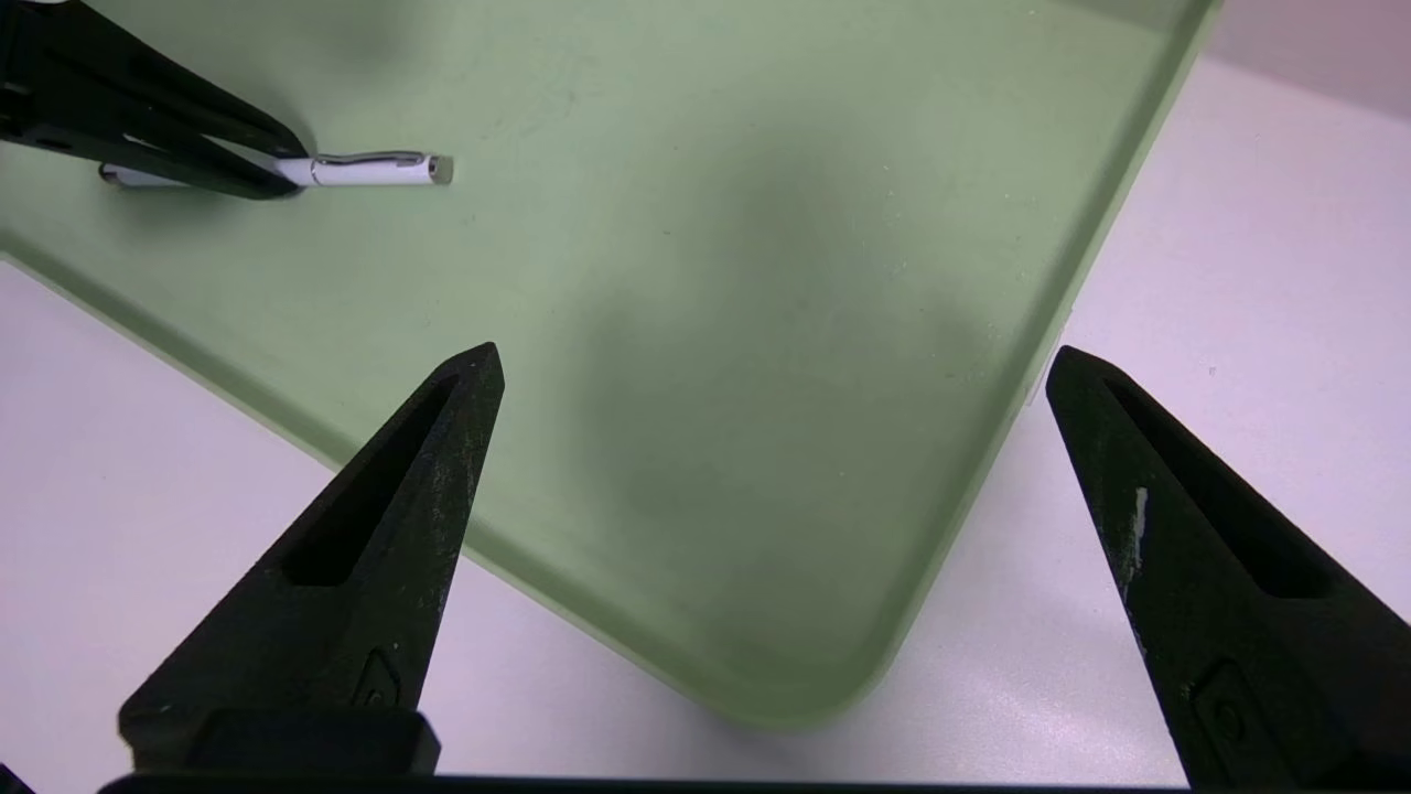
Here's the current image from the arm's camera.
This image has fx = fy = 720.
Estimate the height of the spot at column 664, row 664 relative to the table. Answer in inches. 0.0
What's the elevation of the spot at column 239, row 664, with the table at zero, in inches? 5.8
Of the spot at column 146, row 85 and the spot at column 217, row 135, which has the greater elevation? spot at column 146, row 85
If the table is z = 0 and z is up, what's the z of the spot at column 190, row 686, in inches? 5.9
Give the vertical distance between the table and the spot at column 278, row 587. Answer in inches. 5.6
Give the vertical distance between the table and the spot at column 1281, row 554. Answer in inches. 4.6
